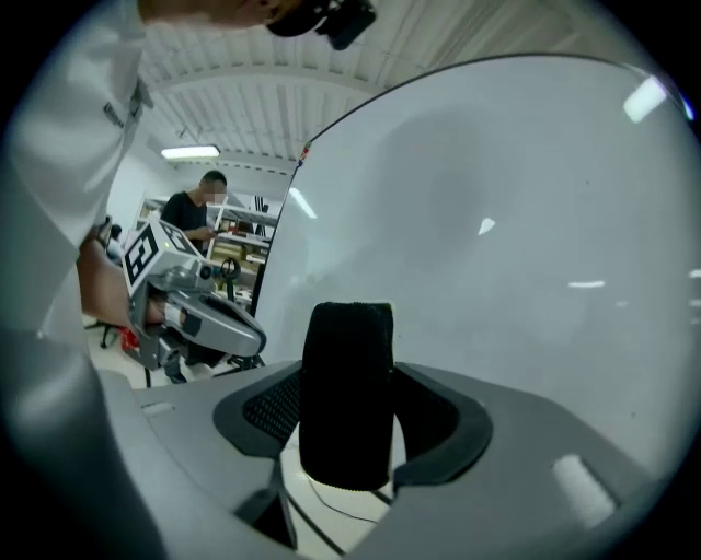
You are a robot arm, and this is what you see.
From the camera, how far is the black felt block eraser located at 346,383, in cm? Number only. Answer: 9.2
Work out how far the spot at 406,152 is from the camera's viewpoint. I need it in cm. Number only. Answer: 25.5
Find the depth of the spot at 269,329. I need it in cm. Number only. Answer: 55.9
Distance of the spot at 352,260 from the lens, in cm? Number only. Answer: 30.7
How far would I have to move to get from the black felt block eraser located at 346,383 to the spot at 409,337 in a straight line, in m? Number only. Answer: 0.140
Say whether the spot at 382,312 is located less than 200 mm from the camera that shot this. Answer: yep
